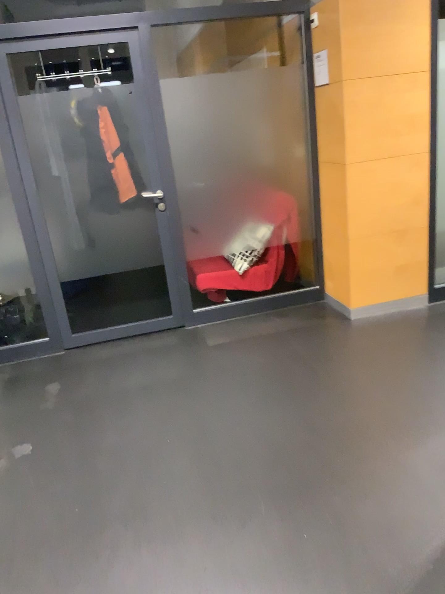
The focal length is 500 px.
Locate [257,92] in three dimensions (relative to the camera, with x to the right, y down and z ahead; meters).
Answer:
(0.25, -1.37, 3.43)

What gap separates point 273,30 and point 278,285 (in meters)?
2.07

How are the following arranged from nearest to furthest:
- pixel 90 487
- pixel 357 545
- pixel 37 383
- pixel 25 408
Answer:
pixel 357 545, pixel 90 487, pixel 25 408, pixel 37 383

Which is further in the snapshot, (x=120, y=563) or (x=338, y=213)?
(x=338, y=213)

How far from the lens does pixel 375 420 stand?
2.35 metres

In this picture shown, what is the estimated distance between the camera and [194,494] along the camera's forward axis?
2.02 meters

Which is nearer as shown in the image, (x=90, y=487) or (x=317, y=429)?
(x=90, y=487)

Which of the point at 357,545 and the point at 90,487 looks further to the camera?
the point at 90,487

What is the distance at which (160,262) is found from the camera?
3.67 metres

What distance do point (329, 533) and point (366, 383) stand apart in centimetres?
108

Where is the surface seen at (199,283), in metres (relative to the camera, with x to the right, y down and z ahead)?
(-0.17, -0.06, 3.79)

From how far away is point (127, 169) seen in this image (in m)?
3.40

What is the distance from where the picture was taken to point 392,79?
310cm

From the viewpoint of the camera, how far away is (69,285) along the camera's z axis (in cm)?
367

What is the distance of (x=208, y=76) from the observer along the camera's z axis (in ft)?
11.0

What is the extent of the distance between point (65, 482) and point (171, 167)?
2.13 m

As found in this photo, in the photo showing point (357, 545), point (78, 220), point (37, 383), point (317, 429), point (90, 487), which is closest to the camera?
point (357, 545)

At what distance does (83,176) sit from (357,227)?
188 centimetres

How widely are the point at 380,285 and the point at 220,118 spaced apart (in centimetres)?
162

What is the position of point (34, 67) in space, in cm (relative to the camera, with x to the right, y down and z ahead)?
(-118, -141, 314)

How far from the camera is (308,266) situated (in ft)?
13.3

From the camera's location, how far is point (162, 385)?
2951mm

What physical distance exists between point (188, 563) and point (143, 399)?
1211mm
